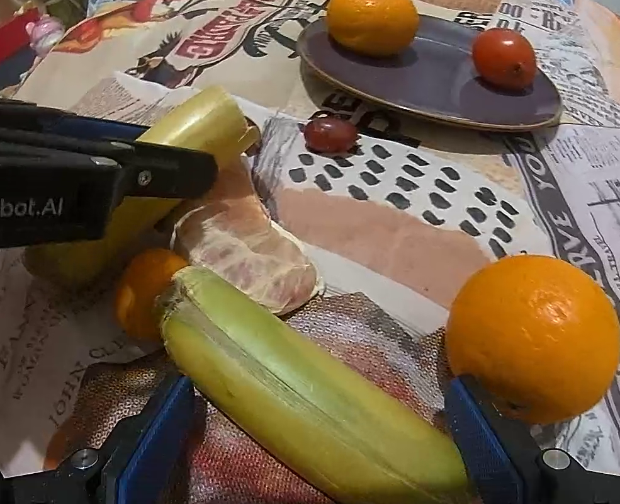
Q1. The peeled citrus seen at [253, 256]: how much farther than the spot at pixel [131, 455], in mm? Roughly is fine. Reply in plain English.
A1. My estimate is 74 mm.

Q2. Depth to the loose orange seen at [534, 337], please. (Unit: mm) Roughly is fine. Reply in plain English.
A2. It's 94 mm away.

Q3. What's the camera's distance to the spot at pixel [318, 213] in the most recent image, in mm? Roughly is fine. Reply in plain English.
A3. Around 176 mm.

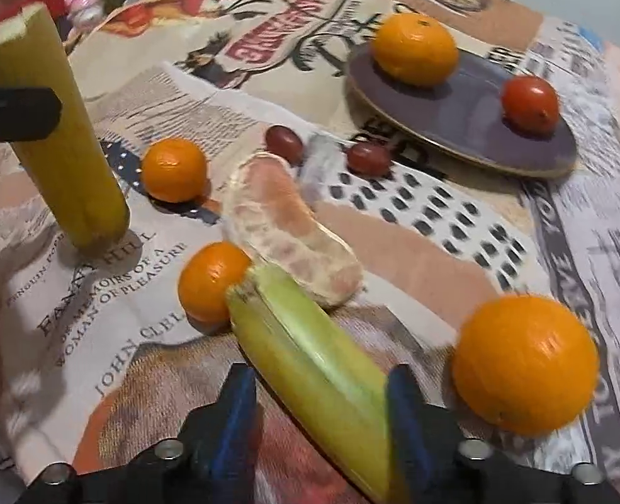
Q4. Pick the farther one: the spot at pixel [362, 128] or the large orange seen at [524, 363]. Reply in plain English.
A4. The spot at pixel [362, 128] is further away.

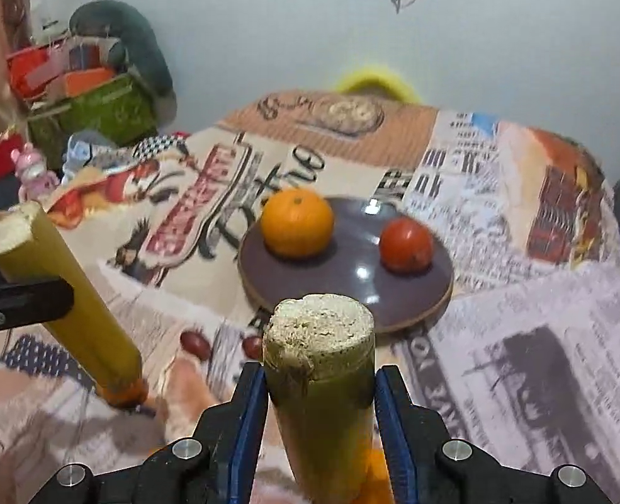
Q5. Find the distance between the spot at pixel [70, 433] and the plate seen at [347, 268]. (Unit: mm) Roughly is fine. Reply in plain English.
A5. Approximately 270 mm.

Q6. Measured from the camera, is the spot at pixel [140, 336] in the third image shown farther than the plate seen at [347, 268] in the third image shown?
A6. nope

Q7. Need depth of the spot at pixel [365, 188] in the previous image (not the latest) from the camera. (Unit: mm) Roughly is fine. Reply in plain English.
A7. Around 219 mm.

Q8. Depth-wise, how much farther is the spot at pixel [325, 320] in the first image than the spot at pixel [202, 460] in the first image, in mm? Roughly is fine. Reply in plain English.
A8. Roughly 40 mm.

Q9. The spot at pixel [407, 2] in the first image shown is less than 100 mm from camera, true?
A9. nope

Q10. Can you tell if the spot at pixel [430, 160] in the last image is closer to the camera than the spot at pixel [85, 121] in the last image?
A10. yep

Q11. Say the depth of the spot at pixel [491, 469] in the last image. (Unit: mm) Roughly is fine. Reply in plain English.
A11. Depth: 61 mm.

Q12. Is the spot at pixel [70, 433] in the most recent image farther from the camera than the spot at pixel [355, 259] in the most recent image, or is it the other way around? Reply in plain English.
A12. The spot at pixel [355, 259] in the most recent image, it's more distant.

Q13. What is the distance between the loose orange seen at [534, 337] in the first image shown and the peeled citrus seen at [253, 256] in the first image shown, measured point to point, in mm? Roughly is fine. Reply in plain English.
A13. Around 100 mm.

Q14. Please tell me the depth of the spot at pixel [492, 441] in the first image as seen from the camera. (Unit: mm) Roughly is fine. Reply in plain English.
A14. 75 mm or so.

